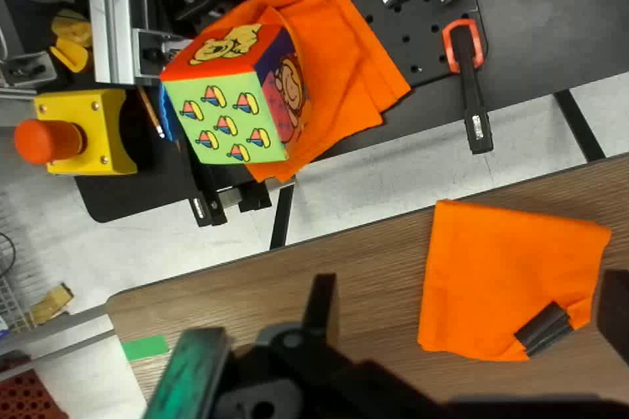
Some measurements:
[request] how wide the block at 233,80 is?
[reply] 10.2 centimeters.
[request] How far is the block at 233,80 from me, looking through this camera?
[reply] 33.3 centimeters.
